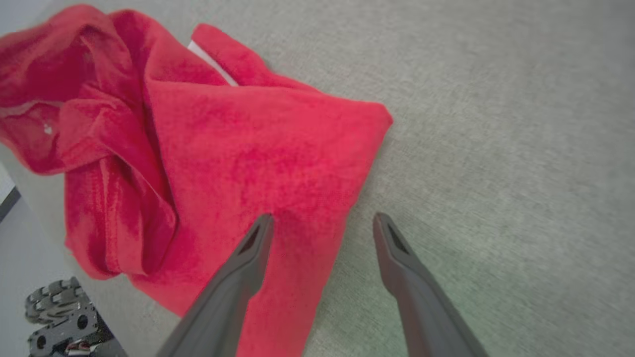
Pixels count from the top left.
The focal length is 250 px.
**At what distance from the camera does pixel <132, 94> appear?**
12.7cm

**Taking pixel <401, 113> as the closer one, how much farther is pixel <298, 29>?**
4.0cm

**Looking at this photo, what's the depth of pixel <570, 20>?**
16.5cm

